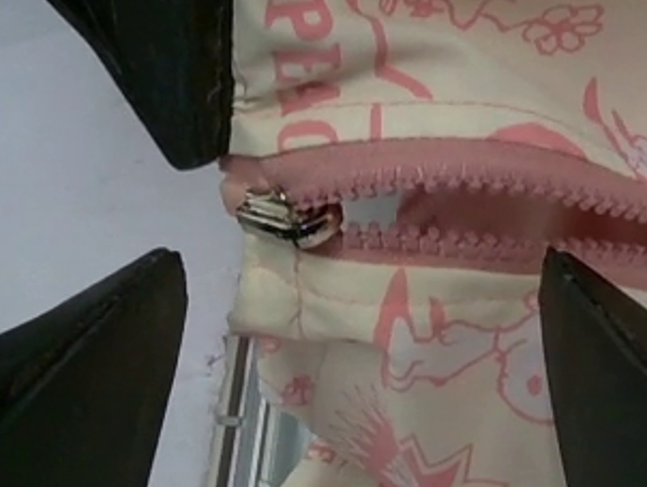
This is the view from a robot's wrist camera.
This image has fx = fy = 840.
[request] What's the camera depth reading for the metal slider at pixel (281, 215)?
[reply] 5.8 inches
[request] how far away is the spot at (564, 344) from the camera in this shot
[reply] 5.2 inches
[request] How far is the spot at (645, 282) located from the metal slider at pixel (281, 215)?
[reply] 2.7 inches
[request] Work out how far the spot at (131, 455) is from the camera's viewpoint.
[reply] 5.0 inches
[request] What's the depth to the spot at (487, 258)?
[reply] 5.9 inches
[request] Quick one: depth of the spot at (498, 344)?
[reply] 6.2 inches
